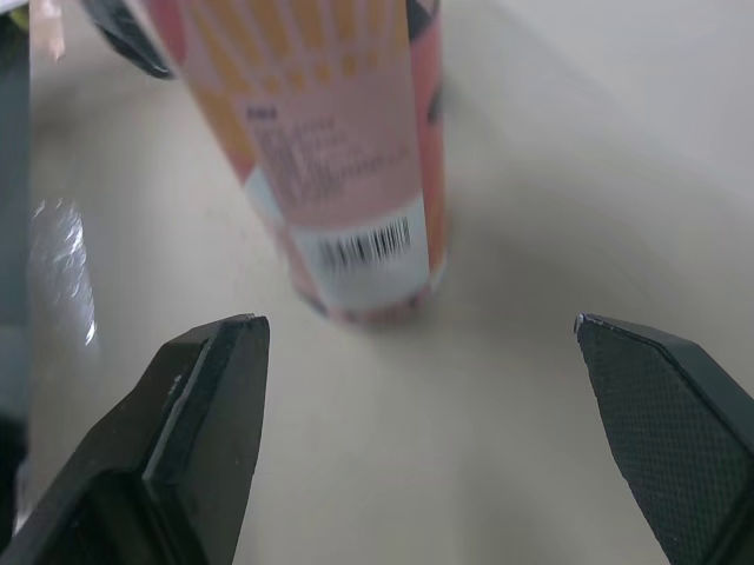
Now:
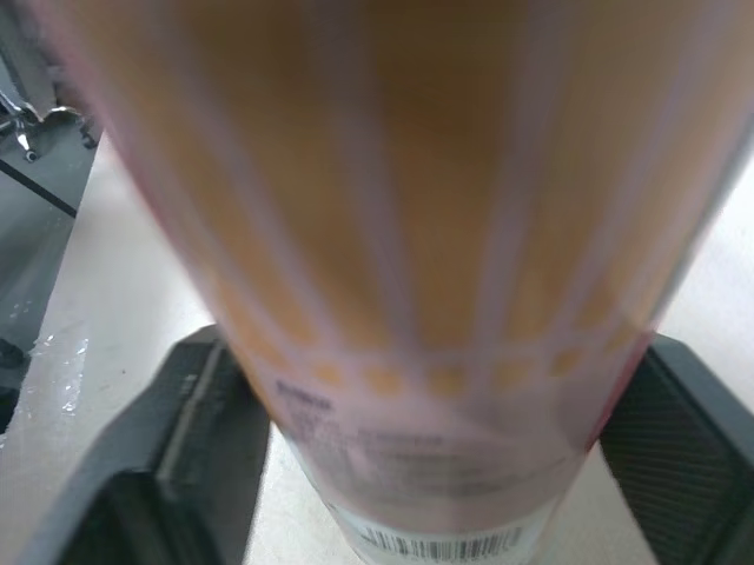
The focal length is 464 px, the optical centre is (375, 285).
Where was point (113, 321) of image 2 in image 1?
[103, 168]
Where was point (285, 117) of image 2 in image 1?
out of view
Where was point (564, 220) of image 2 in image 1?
out of view
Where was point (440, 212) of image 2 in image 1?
out of view
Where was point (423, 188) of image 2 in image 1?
out of view
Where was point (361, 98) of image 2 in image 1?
out of view
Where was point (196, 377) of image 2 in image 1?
on the gripper
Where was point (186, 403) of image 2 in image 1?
on the gripper
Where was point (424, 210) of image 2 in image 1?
out of view
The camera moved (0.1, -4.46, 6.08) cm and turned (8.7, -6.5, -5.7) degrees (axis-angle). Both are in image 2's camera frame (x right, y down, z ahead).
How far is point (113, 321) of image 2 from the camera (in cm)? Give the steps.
Match in image 1: (103, 168)
Lens distortion: small
With the camera's turn undone = (103, 168) rotated by (-8.7, 6.5, 5.7) degrees = (184, 223)
Parallax in y = 223 - 321 = -98 px
Pixels from centre = 223 - 285 = -62 px
Depth = (focal length * move down - pixels from centre * move ahead) / parallax = (464 * (-4.46) - (-62) * 6.08) / (-98) = (-2069.44 - (-376.96)) / (-98) = -1692.48 / (-98) = 17.3 cm
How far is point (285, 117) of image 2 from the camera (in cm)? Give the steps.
Match in image 1: out of view, so can't triangulate
Estimated depth ≈ 3.6 cm
